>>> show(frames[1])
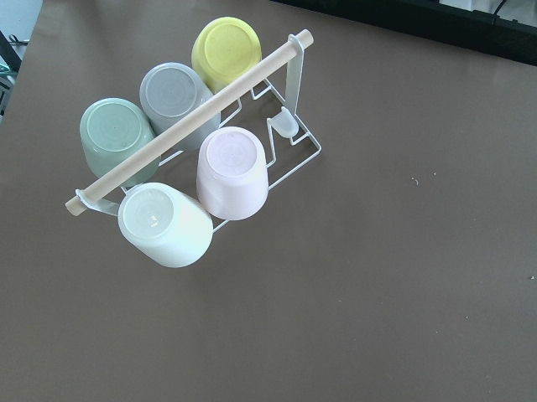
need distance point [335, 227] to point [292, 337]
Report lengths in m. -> 0.143
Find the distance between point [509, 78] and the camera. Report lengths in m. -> 0.511
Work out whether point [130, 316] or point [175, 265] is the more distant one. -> point [130, 316]
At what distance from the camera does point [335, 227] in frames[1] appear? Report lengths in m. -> 0.486
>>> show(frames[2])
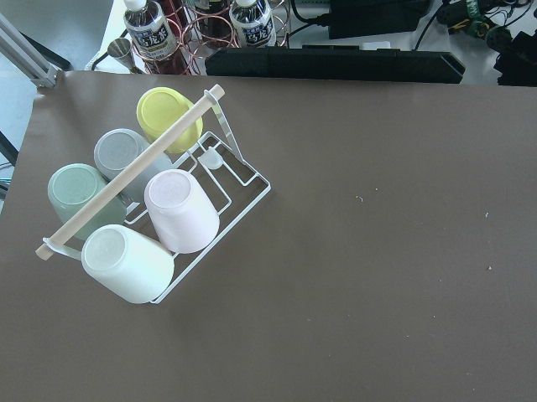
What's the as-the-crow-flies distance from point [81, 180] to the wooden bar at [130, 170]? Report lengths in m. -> 0.062
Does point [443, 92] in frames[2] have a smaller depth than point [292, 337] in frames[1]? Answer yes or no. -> no
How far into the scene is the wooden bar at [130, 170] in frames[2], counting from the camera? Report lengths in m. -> 0.396
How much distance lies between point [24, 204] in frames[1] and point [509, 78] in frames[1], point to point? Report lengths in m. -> 0.645
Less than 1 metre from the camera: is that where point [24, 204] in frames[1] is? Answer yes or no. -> yes
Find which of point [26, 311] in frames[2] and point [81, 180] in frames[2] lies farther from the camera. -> point [26, 311] in frames[2]
